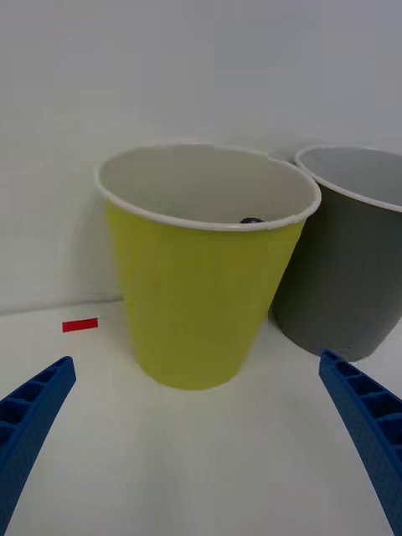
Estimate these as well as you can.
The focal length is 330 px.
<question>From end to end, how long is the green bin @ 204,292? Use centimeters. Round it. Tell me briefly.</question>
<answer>From one end to the other, the green bin @ 204,292 is roughly 26 centimeters.</answer>
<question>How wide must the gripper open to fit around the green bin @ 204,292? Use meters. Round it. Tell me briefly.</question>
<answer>The physical width of the green bin @ 204,292 comes out to 0.17 meters.</answer>
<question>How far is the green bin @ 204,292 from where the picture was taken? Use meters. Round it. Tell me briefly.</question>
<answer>The distance from the camera to the green bin @ 204,292 is 0.28 meters.</answer>
